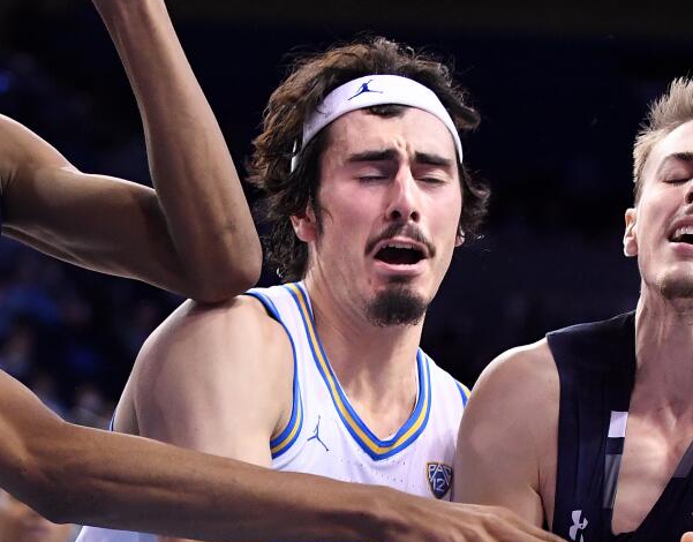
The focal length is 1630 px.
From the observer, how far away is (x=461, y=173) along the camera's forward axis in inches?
158

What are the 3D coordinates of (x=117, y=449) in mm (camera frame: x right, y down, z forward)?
(-399, 309, 2809)

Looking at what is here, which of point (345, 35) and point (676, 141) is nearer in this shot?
point (676, 141)

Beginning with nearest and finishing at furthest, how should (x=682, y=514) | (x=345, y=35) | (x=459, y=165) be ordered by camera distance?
(x=682, y=514) → (x=459, y=165) → (x=345, y=35)

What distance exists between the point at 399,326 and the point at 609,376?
1.56ft

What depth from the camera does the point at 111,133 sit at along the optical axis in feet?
56.2

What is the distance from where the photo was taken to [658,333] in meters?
3.51

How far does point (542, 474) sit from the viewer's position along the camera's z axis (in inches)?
134

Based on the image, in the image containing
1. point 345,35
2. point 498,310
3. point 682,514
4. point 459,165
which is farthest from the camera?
point 345,35

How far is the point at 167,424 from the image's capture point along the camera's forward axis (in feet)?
11.0

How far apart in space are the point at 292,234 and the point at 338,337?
511mm

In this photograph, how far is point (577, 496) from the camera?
11.0 feet

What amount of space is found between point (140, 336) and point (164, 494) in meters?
13.0

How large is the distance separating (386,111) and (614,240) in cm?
1333

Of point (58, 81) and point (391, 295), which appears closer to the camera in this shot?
point (391, 295)

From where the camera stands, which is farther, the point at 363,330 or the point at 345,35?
the point at 345,35

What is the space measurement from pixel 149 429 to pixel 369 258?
0.63 metres

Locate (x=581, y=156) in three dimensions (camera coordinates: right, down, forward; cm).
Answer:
(266, -129, 1873)

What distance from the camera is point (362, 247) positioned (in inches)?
144

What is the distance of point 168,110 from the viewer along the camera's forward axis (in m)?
3.43

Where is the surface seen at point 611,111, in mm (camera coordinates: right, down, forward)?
(3040, -1825, 19046)

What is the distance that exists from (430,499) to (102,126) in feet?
48.6

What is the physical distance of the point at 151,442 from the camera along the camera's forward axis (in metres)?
2.84
